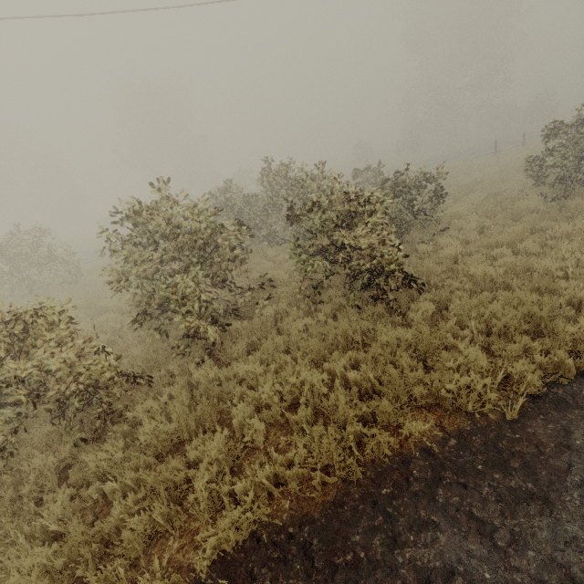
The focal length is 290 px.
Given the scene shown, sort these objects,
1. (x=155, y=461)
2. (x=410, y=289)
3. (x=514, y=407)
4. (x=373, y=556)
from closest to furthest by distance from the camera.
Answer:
1. (x=373, y=556)
2. (x=514, y=407)
3. (x=155, y=461)
4. (x=410, y=289)

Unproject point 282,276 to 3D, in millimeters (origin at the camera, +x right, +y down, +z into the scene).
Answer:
(-308, -514, 9391)

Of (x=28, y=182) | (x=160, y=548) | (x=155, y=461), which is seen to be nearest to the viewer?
(x=160, y=548)

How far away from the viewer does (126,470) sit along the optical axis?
420 cm

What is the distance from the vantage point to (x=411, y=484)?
3.57 meters

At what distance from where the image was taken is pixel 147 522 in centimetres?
369

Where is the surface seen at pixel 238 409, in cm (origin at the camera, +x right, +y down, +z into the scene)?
(-91, 199, 496)

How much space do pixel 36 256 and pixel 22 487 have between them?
45.7 ft

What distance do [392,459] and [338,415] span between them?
0.86 metres

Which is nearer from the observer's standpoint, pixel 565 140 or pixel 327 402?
pixel 327 402

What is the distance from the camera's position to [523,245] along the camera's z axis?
752cm

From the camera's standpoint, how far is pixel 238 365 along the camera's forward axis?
5852 millimetres

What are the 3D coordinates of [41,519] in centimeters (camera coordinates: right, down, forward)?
(-313, 285, 365)

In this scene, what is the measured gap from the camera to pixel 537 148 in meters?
20.8

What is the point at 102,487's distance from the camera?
174 inches

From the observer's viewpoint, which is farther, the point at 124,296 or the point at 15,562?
the point at 124,296

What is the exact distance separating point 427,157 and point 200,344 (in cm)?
3441

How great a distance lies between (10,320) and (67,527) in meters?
3.05

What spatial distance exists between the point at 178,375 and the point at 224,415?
1.84 metres

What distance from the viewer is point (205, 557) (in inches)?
132

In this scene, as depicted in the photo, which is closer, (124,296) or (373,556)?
(373,556)

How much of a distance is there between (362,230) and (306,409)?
3.66 metres
